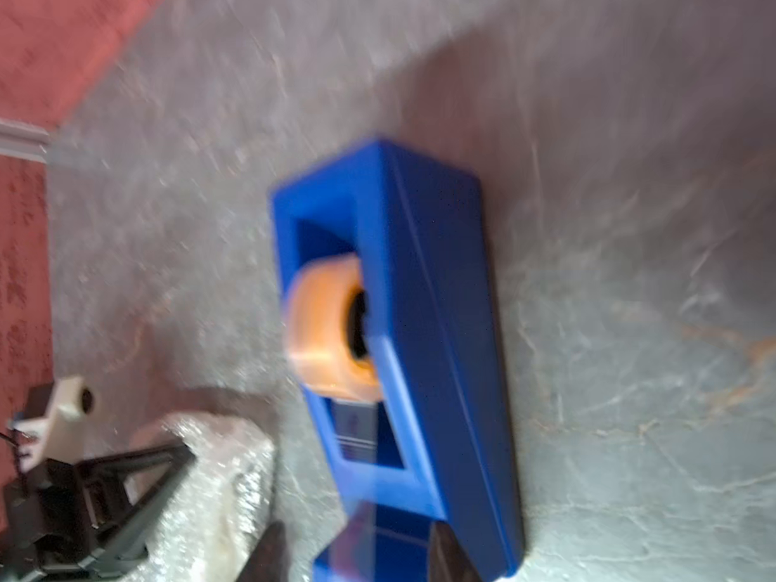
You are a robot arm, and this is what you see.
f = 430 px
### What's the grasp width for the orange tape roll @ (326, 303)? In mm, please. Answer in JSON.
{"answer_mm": 26}

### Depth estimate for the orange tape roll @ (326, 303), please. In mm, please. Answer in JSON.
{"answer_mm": 135}

